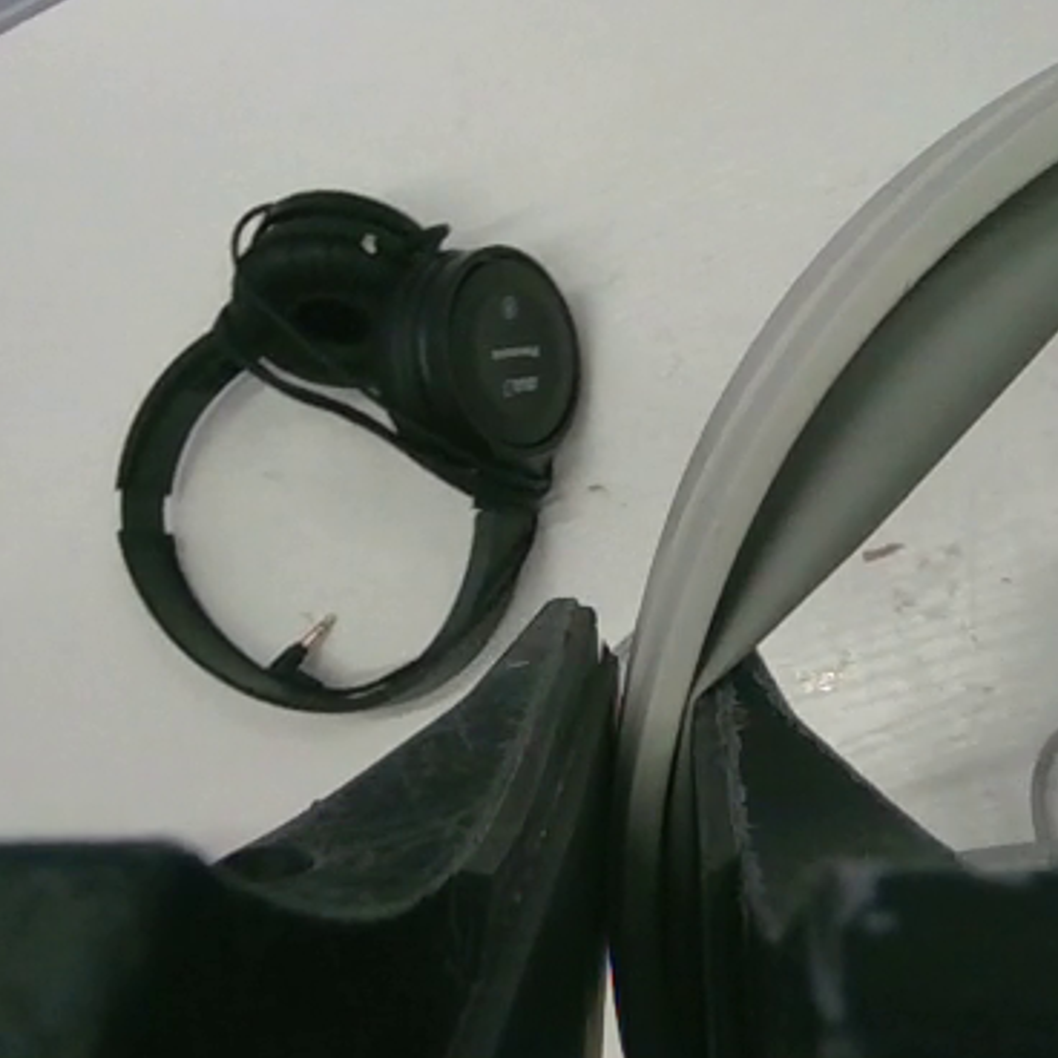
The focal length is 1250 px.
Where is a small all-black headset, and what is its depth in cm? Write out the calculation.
Location: (375, 314)
Edges: (257, 698), (421, 225)
Apparent size = sqrt((421 - 257)**2 + (698 - 225)**2) = 501 px
Actual size ~ 16.7 cm
Distance from the camera = focal length * actual size / apparent size = 1250 * 16.7 / 501 = 41.7 cm
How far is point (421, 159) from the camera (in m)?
0.46
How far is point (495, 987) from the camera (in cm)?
7.0
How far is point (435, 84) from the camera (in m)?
0.47
